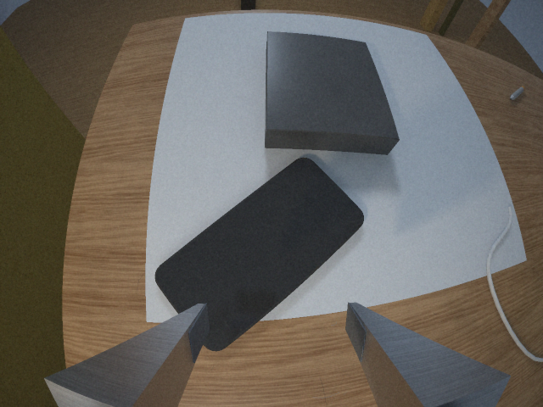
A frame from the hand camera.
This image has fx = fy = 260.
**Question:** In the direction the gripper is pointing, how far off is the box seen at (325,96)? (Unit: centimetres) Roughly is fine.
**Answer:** roughly 11 centimetres

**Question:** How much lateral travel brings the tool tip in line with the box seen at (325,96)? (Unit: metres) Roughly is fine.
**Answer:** 0.04 metres right

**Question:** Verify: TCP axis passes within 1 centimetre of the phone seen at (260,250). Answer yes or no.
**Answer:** no

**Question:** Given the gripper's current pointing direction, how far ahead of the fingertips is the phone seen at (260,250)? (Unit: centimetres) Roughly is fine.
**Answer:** roughly 7 centimetres

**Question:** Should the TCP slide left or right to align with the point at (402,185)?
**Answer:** right

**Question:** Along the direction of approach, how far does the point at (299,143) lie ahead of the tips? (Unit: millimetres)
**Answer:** roughly 107 millimetres

